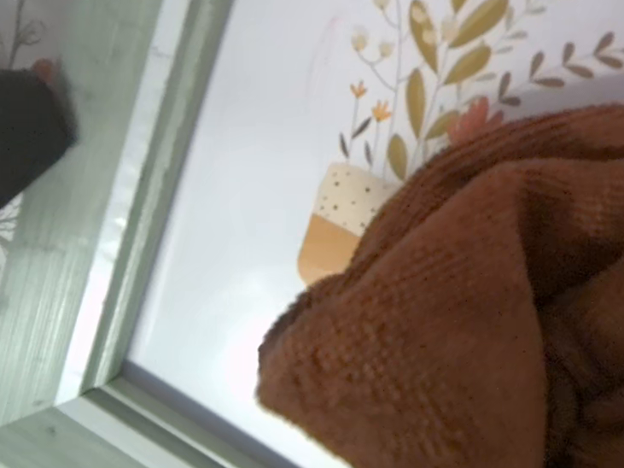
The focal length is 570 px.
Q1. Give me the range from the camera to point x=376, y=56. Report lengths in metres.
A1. ~0.118 m.

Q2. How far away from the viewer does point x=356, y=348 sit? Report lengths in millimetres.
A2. ~80 mm.

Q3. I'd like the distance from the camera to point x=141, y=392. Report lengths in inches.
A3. ~6.6 in.

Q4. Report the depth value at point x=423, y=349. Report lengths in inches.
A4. ~3.0 in.

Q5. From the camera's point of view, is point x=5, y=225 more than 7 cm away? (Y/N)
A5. Y.

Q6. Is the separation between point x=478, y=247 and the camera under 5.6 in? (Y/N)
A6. Y.

